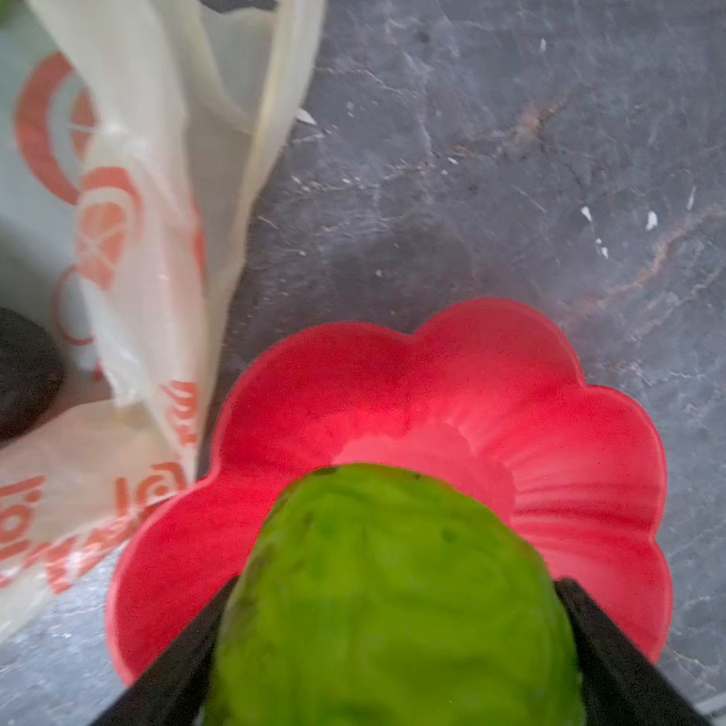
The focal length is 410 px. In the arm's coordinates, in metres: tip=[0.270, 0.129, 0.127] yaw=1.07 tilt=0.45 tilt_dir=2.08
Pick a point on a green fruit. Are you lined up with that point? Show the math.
Green fruit: pixel (417, 661)
Going straight down, the gripper lands at: (343, 446)
Error right in the picture ≈ -0.005 m (as if seen from straight overhead; perspective puts the point's pixel right of the landing spot)
Error up in the picture ≈ 0.010 m (as if seen from straight overhead; perspective puts the point's pixel below the landing spot)
Picture right, in the arm's axes = (cos(yaw), sin(yaw)) = (cos(1.07), sin(1.07)) = (0.480, 0.877)
Picture up, in the arm's axes = (-sin(yaw), cos(yaw)) = (-0.877, 0.480)
Move = error right × picture right + error up × picture up = -0.005 × (0.480, 0.877) + 0.010 × (-0.877, 0.480) = (-0.011, 0.000) m
New position = tip + move = (0.270, 0.129) + (-0.011, 0.000) = (0.259, 0.129) m
Distance to move = √((-0.011)² + 0.000²) = 0.011 m
Lined up (within 0.02 m)? 0.011 < 0.02, so yes
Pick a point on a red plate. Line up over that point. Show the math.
Red plate: pixel (465, 402)
Going straight down, the gripper lands at: (343, 446)
Error right in the picture ≈ 0.063 m
Error up in the picture ≈ 0.020 m
Picture right, in the arm's axes = (cos(yaw), sin(yaw)) = (cos(1.07), sin(1.07)) = (0.480, 0.877)
Picture up, in the arm's axes = (-sin(yaw), cos(yaw)) = (-0.877, 0.480)
Move = error right × picture right + error up × picture up = 0.063 × (0.480, 0.877) + 0.020 × (-0.877, 0.480) = (0.013, 0.065) m
New position = tip + move = (0.270, 0.129) + (0.013, 0.065) = (0.283, 0.194) m
Distance to move = √(0.013² + 0.065²) = 0.066 m
Lined up before the move (within 0.02 m)? 0.066 ≥ 0.02, so no
